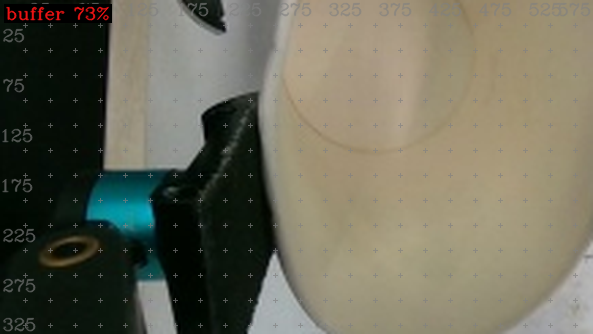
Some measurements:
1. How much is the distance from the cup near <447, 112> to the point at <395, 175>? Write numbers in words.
two centimetres
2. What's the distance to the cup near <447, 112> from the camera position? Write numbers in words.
fourteen centimetres
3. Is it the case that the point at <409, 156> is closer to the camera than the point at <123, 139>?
yes
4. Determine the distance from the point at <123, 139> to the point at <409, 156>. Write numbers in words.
twelve centimetres
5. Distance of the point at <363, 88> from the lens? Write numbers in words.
fourteen centimetres
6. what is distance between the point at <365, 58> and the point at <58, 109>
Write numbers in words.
twenty-four centimetres
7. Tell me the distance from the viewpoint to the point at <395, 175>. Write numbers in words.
thirteen centimetres
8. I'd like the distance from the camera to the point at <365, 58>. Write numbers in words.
fourteen centimetres
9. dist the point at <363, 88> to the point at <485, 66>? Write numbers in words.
three centimetres
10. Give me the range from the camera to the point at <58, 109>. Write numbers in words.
thirty-three centimetres
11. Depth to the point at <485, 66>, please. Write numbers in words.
thirteen centimetres
